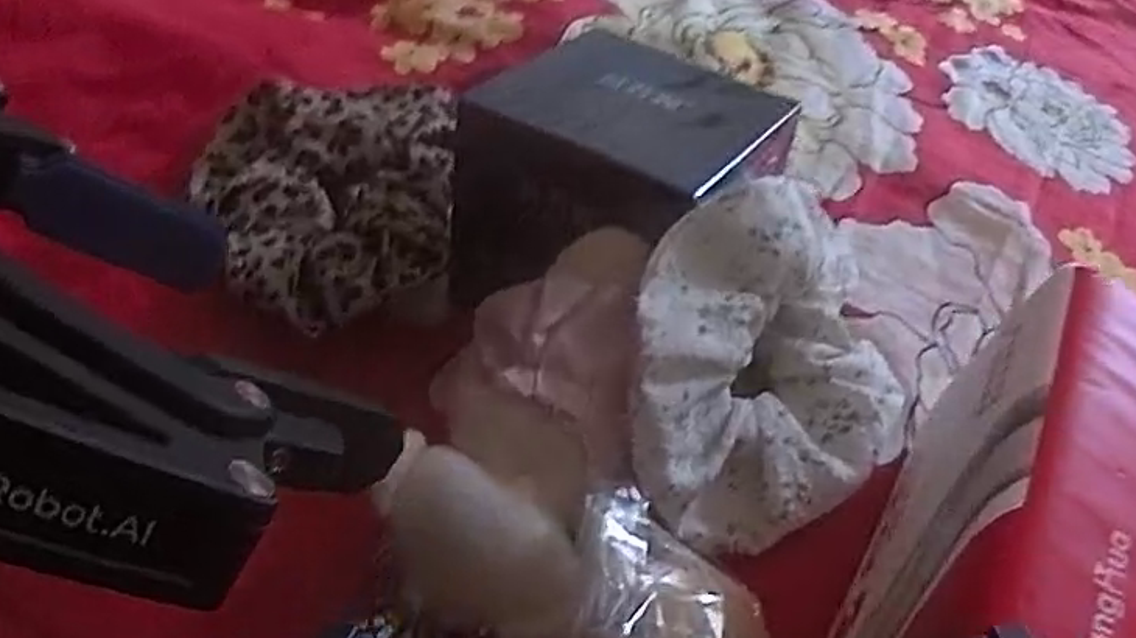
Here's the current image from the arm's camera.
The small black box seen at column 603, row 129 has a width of 9.3 cm.
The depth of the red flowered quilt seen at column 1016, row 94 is 43.6 cm.
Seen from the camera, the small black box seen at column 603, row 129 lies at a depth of 24.5 cm.
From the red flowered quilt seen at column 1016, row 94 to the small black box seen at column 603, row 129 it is 27.6 cm.
